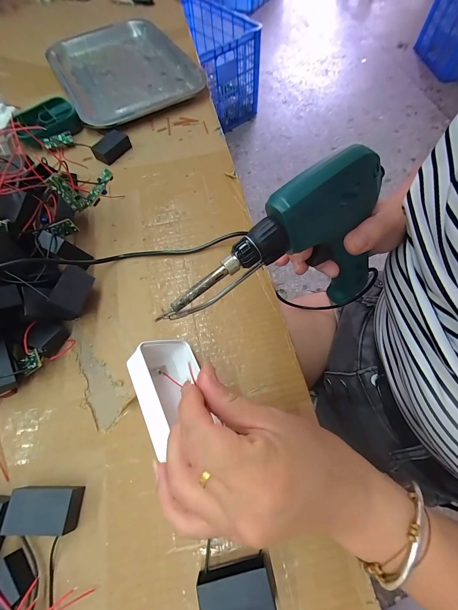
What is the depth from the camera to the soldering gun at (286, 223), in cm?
22.1
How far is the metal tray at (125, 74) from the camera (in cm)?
45.5
